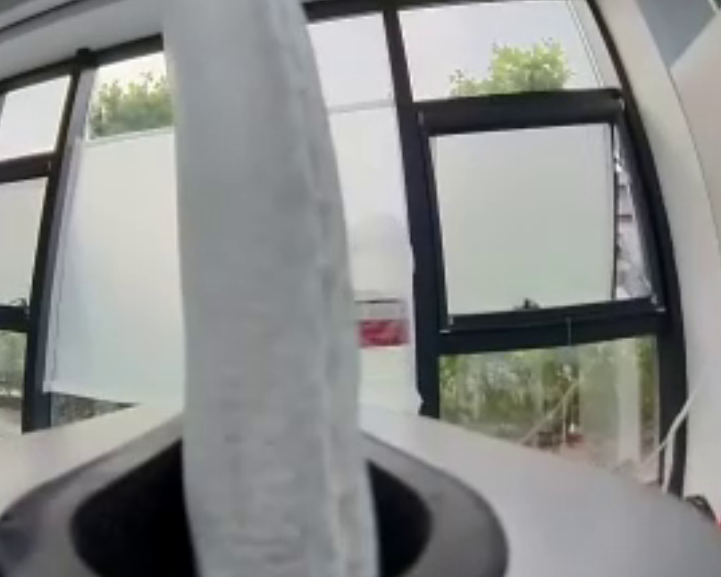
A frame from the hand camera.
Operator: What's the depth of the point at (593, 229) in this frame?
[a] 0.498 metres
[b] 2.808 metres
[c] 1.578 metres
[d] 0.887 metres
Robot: c
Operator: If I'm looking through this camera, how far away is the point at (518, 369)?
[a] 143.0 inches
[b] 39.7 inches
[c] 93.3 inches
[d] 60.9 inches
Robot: d
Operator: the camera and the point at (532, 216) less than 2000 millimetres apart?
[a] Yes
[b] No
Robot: a
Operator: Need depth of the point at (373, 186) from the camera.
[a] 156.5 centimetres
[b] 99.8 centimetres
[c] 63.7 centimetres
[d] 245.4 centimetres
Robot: a
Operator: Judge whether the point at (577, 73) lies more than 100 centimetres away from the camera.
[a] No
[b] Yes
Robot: b
